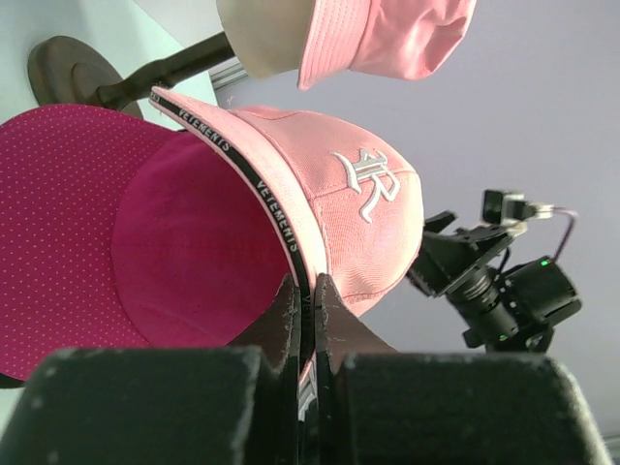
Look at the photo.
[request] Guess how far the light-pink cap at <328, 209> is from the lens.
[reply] It's roughly 14.6 cm from the lens.
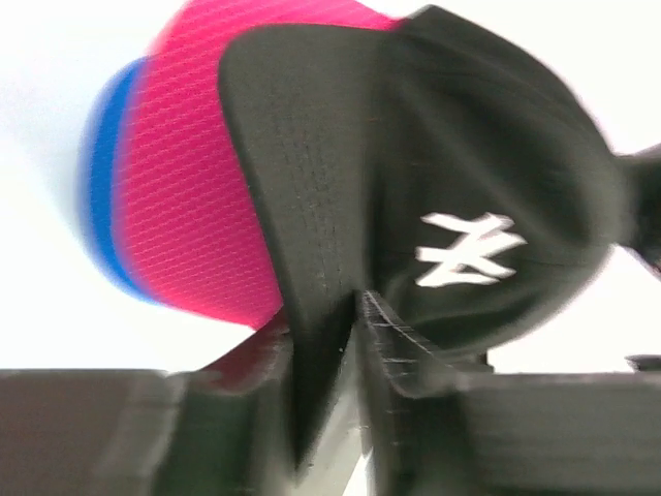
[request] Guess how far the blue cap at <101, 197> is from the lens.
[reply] It's roughly 20.5 cm from the lens.
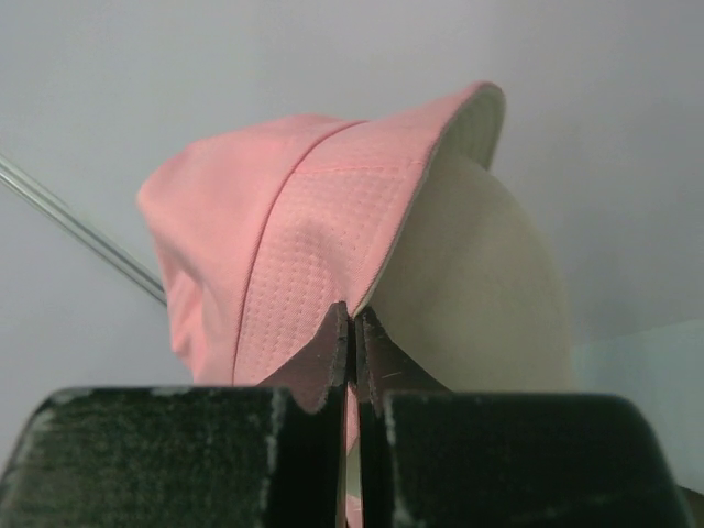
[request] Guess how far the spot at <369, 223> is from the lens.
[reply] It's roughly 13.7 cm from the lens.
